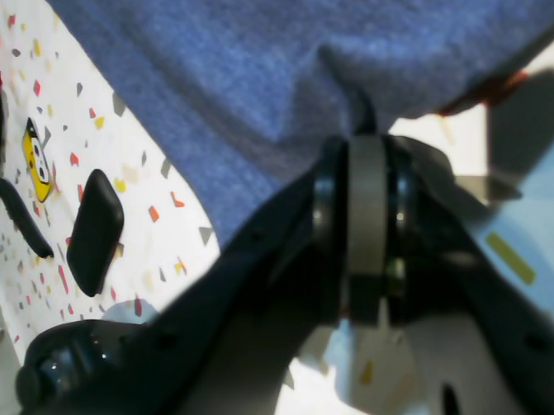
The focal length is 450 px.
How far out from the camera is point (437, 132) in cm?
11.2

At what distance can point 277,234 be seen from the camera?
89 millimetres

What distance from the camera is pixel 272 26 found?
6.06 inches

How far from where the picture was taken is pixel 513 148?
0.100 m

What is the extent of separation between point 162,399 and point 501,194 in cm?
8.8

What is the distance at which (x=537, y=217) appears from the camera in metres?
0.099

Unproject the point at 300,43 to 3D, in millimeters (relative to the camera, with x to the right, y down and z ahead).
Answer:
(8, -53, 145)

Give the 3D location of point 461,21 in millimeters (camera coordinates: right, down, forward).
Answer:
(44, -45, 101)

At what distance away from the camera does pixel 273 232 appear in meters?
0.089

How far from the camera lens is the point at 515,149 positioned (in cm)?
10.0

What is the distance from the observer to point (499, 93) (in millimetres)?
100

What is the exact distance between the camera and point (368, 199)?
9.0 cm

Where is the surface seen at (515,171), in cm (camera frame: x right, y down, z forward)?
(5.8, -0.9, 10.1)
